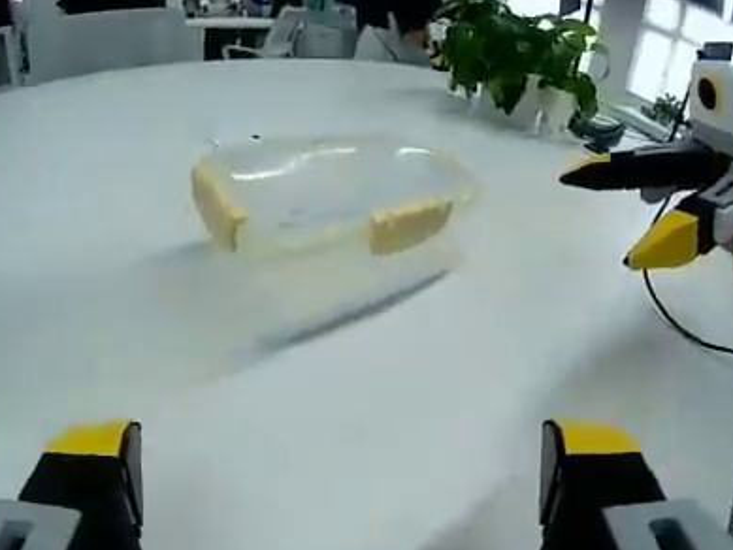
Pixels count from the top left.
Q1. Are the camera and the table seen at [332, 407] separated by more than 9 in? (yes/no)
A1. No

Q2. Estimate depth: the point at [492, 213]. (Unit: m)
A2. 0.397 m

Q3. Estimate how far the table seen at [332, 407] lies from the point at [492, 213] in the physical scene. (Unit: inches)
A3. 11.2 in

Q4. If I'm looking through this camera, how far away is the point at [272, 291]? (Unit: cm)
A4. 24.7 cm

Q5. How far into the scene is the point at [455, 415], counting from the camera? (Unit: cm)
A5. 19.6 cm

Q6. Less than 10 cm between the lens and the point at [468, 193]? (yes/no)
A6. No

